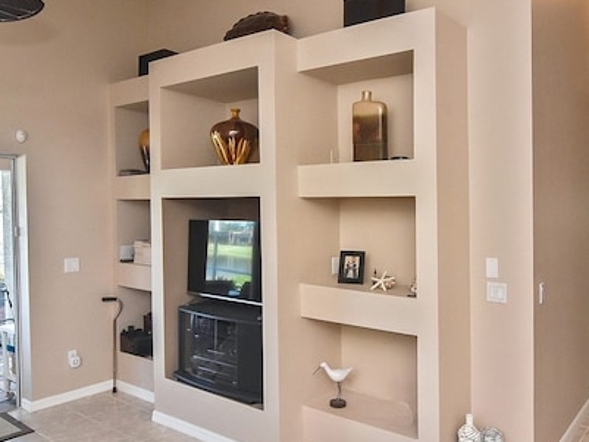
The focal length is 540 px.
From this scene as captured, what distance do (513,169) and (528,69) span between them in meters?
0.54

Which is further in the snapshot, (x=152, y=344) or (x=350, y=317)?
(x=152, y=344)

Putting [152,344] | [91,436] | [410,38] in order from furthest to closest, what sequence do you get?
1. [152,344]
2. [91,436]
3. [410,38]

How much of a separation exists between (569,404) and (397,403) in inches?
46.4

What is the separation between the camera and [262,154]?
3.26 metres

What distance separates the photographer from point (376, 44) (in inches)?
115

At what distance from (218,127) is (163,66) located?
2.07ft

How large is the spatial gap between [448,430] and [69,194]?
3.38m

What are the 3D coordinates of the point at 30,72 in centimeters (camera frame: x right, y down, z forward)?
(-197, -113, 429)

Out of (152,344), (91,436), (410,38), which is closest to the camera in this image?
(410,38)

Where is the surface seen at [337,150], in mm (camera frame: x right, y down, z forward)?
(291, -475, 3592)

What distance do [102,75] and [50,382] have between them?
248 centimetres

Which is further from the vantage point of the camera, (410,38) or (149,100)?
(149,100)

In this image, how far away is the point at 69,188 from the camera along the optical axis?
4.55m

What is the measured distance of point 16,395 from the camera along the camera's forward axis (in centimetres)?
444

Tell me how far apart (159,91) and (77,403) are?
252cm

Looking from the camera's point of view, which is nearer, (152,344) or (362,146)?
(362,146)

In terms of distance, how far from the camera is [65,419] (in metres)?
4.22

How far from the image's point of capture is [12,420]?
420 cm

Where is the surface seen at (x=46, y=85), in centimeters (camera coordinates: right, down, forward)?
(-190, -105, 438)

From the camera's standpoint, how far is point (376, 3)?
3.01 meters

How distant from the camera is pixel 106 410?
14.3 feet

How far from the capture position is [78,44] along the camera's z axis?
4.51m
